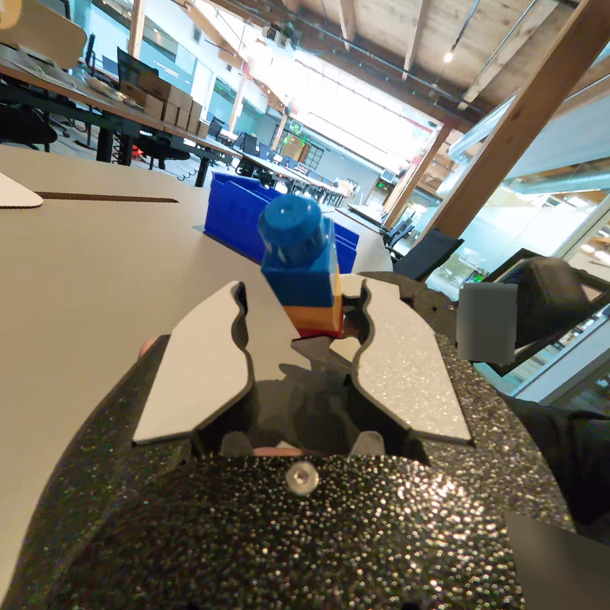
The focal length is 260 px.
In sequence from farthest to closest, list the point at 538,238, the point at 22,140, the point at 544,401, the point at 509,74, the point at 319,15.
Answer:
the point at 319,15
the point at 509,74
the point at 538,238
the point at 544,401
the point at 22,140

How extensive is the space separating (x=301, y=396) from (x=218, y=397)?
18.8 centimetres

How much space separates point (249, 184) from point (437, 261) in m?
0.692

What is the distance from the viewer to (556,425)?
294 mm

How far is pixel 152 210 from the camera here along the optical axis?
45.0cm

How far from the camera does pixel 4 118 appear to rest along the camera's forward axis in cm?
139.6

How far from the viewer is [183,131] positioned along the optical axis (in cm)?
221.1

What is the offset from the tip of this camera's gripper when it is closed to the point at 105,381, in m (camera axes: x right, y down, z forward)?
(-0.135, 0.062, 0.030)

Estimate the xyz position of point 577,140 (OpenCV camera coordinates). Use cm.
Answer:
(303.9, -183.2, 285.8)

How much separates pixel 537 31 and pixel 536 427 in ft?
15.711

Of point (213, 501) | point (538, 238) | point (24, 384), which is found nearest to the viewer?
point (213, 501)

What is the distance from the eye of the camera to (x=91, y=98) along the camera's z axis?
1.356 metres

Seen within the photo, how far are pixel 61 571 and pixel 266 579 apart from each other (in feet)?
0.111

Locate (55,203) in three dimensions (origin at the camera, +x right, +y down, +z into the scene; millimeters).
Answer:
(-318, -129, 326)

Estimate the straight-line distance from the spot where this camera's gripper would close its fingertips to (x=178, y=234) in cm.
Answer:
35.4

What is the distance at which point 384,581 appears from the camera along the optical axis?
3.9 centimetres

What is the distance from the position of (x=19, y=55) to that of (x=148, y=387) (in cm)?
209.8

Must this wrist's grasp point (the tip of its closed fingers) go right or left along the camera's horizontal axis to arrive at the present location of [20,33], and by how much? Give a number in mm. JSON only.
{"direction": "left", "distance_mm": 1287}

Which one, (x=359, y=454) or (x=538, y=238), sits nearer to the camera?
(x=359, y=454)

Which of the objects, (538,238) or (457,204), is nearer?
(457,204)

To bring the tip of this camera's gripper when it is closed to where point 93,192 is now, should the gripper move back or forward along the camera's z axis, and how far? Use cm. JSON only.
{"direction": "forward", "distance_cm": 25.6}

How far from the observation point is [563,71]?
121.5 centimetres

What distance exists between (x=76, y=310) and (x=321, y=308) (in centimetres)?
20.8

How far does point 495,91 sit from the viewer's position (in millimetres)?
4087

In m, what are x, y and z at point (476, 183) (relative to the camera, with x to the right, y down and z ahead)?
(0.968, -0.685, 1.443)

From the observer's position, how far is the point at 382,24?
13.278ft

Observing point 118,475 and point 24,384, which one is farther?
point 24,384
